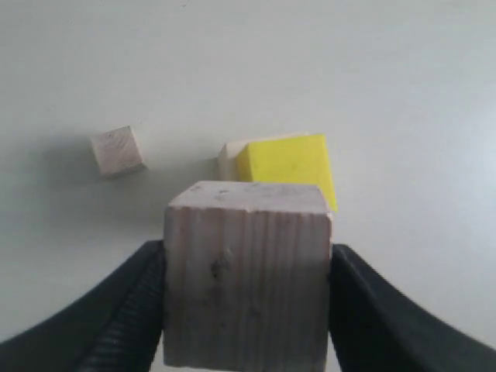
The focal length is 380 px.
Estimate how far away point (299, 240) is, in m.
0.103
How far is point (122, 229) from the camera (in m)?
0.384
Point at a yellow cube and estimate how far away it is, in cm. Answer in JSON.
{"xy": [295, 159], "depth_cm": 27.8}
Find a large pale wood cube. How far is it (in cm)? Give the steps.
Location: (249, 244)
Endpoints: (167, 274), (327, 279)
Apparent size = sqrt((327 - 167)**2 + (279 - 274)**2) = 160 px
Actual size ~ 4.4 cm
Depth = focal length * actual size / apparent size = 380 * 4.4 / 160 = 10.5 cm
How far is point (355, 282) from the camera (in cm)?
9.1
